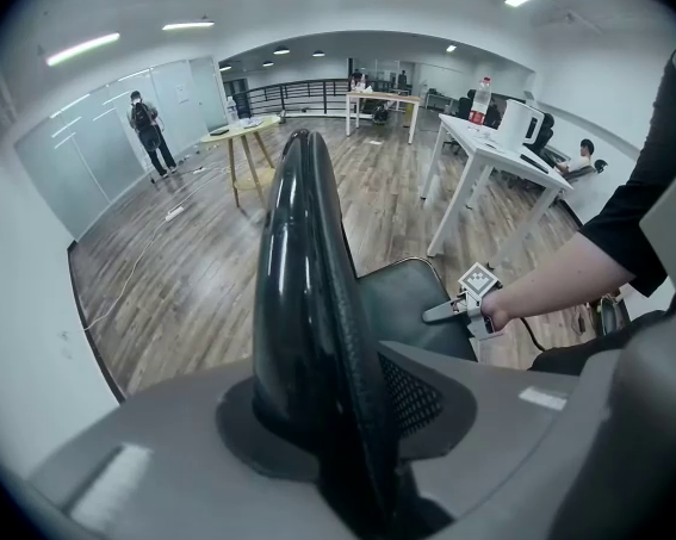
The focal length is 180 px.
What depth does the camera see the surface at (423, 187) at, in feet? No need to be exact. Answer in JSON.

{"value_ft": 5}

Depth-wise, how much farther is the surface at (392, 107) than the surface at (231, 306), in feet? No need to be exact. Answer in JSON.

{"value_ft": 10}

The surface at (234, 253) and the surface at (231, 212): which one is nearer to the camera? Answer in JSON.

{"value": "surface at (234, 253)"}

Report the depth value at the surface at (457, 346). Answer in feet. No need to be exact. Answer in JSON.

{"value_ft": 1}

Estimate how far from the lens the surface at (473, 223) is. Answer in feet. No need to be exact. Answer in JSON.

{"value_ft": 4}

